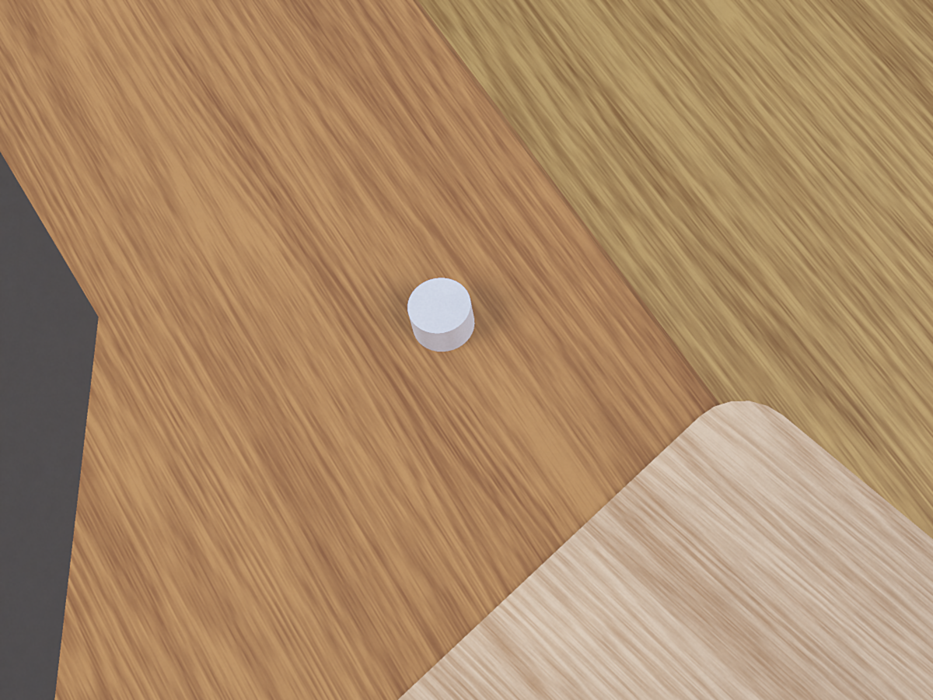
1. I'm curious how wide the cap is.
1) 1.4 in 2) 0.7 in
2)
2. What's the camera's distance to the cap?
1) 42.9 in 2) 20.3 in 3) 4.6 in 4) 9.6 in
2)
